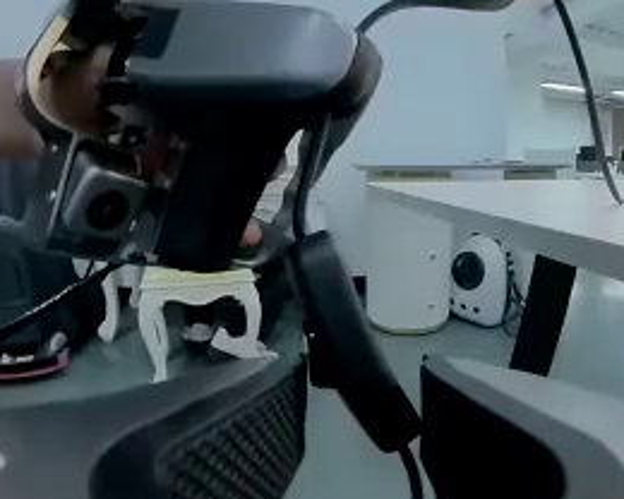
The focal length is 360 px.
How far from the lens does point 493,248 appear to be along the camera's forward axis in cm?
151.7

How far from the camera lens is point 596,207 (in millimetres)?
216

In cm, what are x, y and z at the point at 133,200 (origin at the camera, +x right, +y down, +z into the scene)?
(-7.8, -1.9, 15.2)

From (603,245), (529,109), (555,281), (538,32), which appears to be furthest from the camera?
(529,109)

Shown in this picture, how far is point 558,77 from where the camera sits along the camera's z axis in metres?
4.910

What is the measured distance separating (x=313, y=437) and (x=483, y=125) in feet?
6.440

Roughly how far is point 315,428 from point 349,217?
47.04 inches

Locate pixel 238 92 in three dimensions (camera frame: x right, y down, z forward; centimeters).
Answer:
(-2.2, -4.5, 10.0)

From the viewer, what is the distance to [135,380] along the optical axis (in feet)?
4.168

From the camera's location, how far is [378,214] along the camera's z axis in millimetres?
1545

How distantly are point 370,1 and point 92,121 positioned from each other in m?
2.103

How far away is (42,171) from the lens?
0.143 metres

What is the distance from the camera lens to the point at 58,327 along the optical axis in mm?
1321

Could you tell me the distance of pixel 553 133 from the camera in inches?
222.70

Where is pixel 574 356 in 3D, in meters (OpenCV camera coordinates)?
(1.042, 0.481, 1.256)

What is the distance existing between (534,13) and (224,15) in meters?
4.930

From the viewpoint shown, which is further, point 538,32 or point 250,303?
point 538,32

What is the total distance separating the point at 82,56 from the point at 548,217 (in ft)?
0.839

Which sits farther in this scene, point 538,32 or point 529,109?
point 529,109

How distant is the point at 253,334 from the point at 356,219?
3.237 ft

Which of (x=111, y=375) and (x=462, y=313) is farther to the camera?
(x=462, y=313)

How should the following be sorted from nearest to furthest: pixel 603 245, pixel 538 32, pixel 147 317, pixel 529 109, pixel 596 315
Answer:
pixel 603 245, pixel 147 317, pixel 596 315, pixel 538 32, pixel 529 109

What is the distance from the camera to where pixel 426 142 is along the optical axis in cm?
198.3
